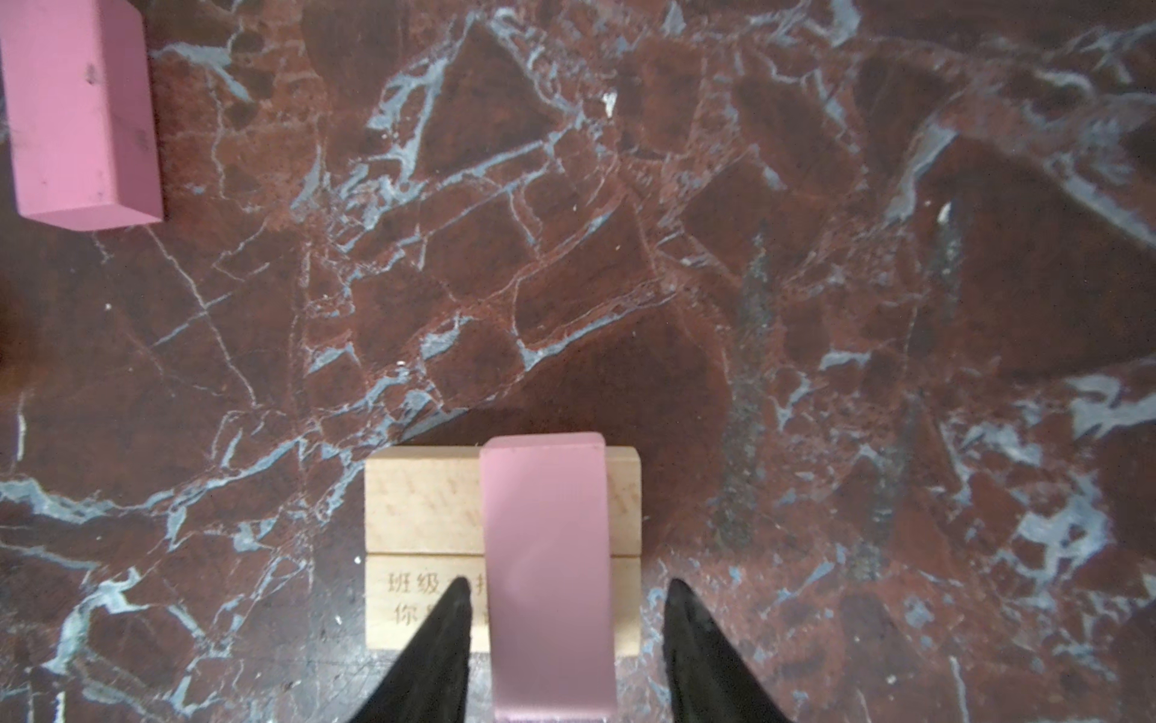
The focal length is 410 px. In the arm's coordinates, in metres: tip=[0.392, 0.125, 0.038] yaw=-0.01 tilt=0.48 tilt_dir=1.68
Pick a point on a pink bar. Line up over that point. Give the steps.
Pink bar: at (543, 473)
Spot straight below the gripper: (559, 595)
Gap right in the picture: about -0.003 m
Gap up in the picture: about 0.027 m
Picture right, in the arm's axes = (cos(yaw), sin(yaw)) = (cos(-0.01), sin(-0.01)) = (1.000, -0.010)
Picture up, in the arm's axes = (-sin(yaw), cos(yaw)) = (0.010, 1.000)
Move = gap right * picture right + gap up * picture up = -0.003 * (1.000, -0.010) + 0.027 * (0.010, 1.000) = (-0.003, 0.027) m
New position = tip + move = (0.392, 0.125) + (-0.003, 0.027) = (0.389, 0.152) m
Distance to move = sqrt((-0.003)^2 + 0.027^2) = 0.027 m
Lined up already (within 0.02 m)? 0.027 >= 0.02, so no
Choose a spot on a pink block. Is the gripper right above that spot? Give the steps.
Pink block: at (86, 172)
Spot straight below the gripper: (559, 595)
Gap right in the picture: about -0.131 m
Gap up in the picture: about 0.101 m
Picture right, in the arm's axes = (cos(yaw), sin(yaw)) = (cos(-0.01), sin(-0.01)) = (1.000, -0.010)
Picture up, in the arm's axes = (-sin(yaw), cos(yaw)) = (0.010, 1.000)
Move = gap right * picture right + gap up * picture up = -0.131 * (1.000, -0.010) + 0.101 * (0.010, 1.000) = (-0.130, 0.102) m
New position = tip + move = (0.392, 0.125) + (-0.130, 0.102) = (0.262, 0.227) m
Distance to move = sqrt((-0.130)^2 + 0.102^2) = 0.165 m
Lined up (within 0.02 m)? 0.165 >= 0.02, so no
